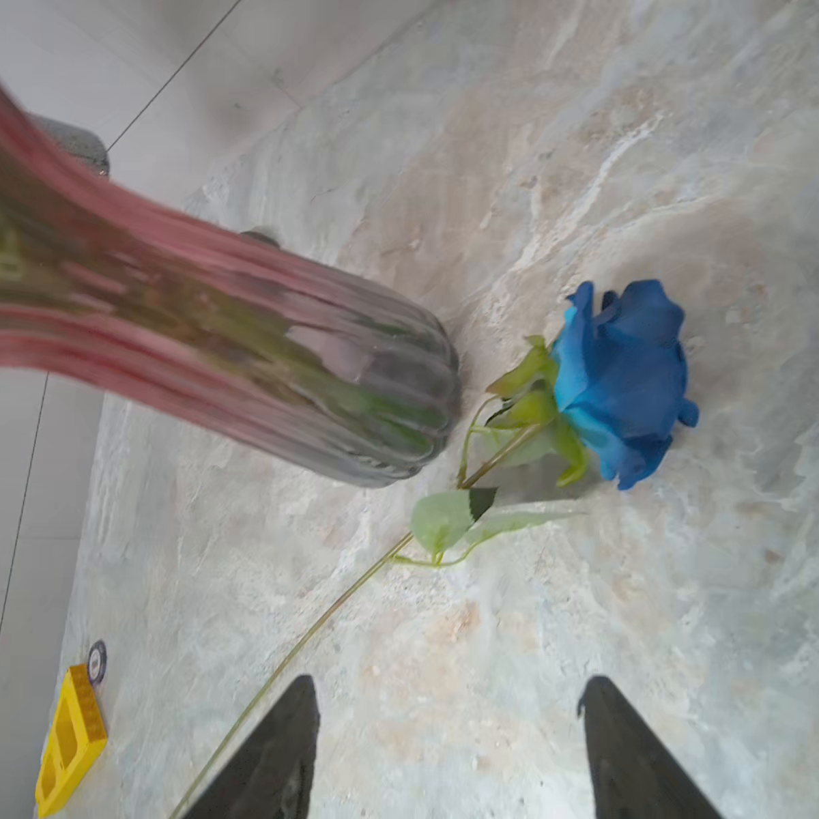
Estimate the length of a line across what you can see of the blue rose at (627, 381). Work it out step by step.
Real size ≈ 4.7 cm
Edge pixels: (554, 393), (687, 373)
Size in the image = √((687 − 554)² + (393 − 373)²) = 134 px
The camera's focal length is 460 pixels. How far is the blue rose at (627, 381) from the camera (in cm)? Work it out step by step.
Depth = focal length × real size / size in the image = 460 × 4.7 / 134 = 16.1 cm
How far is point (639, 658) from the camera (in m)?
0.198
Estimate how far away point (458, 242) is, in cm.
29.6
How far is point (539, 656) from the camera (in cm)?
22.3
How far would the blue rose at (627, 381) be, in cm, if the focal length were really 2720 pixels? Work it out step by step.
Depth = focal length × real size / size in the image = 2720 × 4.7 / 134 = 95.4 cm
